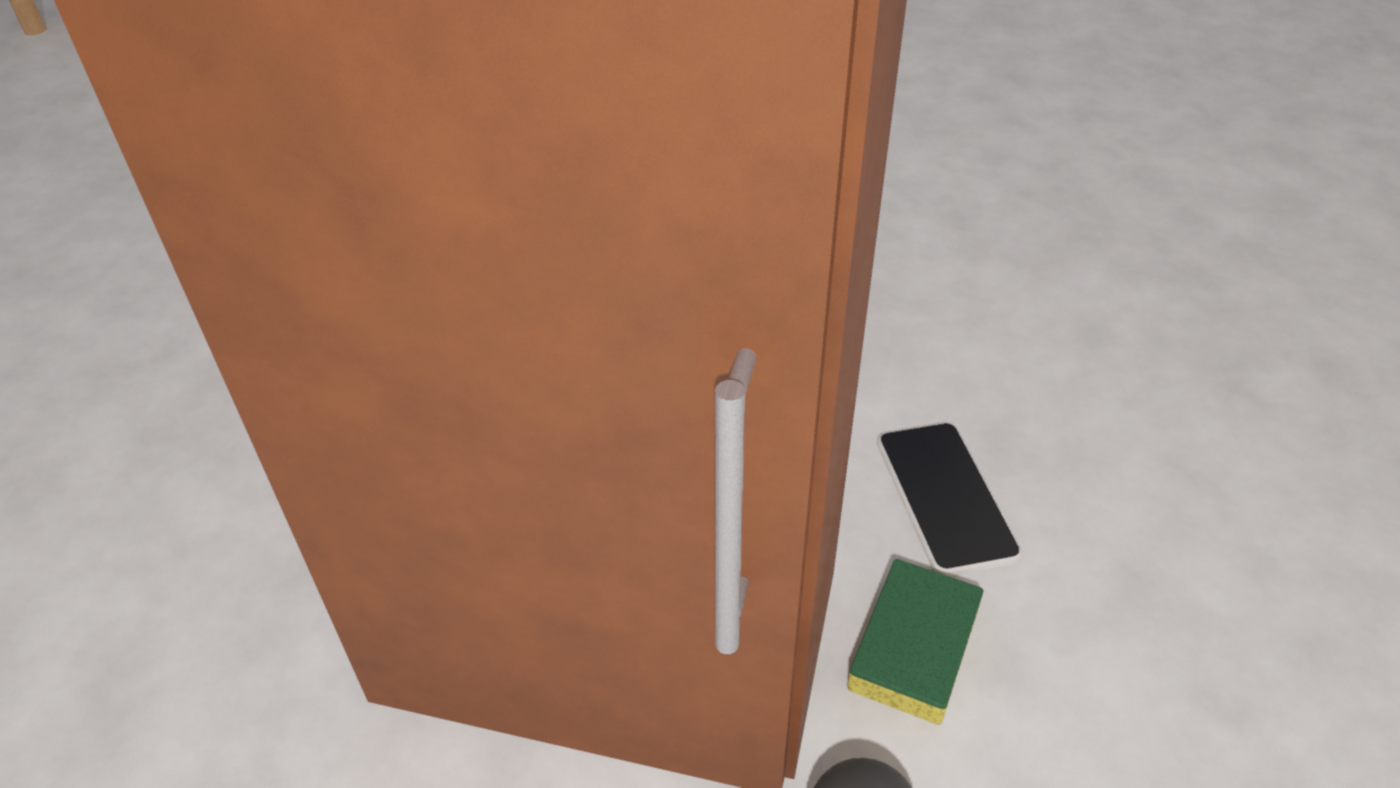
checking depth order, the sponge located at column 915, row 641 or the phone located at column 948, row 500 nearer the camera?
The sponge
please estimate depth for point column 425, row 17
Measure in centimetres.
35 cm
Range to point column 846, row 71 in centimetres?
33 cm
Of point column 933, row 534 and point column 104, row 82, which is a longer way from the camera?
Point column 933, row 534
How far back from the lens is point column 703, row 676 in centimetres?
60 cm
